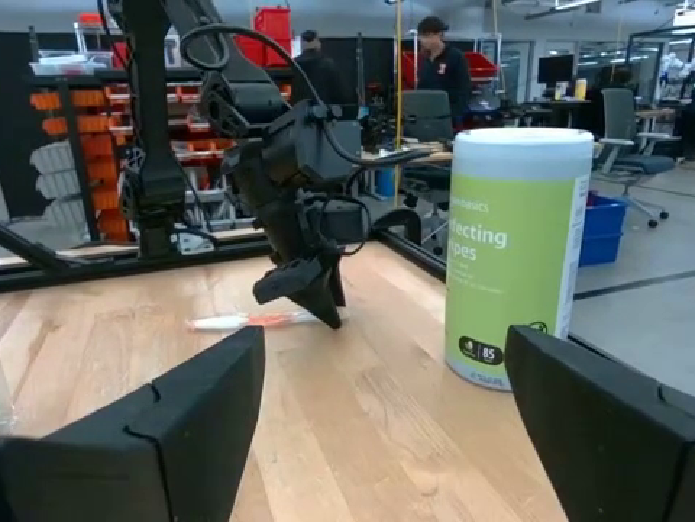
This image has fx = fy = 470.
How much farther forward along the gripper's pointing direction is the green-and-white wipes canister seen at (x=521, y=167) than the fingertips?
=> Approx. 244 millimeters
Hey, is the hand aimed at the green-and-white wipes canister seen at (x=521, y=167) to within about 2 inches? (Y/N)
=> N
